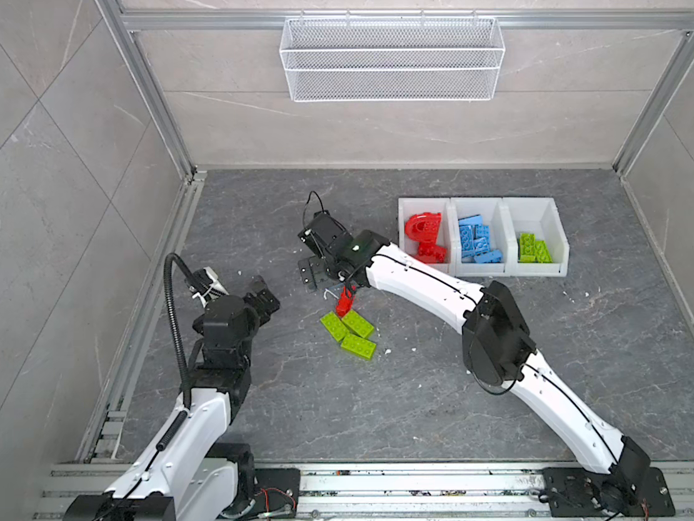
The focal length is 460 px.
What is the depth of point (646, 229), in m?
1.166
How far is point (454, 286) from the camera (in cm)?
65.1
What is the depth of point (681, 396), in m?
0.857
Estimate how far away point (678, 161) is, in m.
1.047
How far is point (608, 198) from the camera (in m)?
1.172
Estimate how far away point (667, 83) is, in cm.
104.5
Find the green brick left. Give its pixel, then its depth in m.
(334, 325), 0.935 m
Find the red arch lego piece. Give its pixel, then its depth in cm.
(423, 227), 104.5 cm
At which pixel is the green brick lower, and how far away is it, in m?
(366, 349), 0.896 m
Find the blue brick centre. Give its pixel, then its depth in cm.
(469, 243), 100.5 cm
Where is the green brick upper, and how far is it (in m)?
(352, 319), 0.935 m
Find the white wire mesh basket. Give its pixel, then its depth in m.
(459, 64), 0.899 m
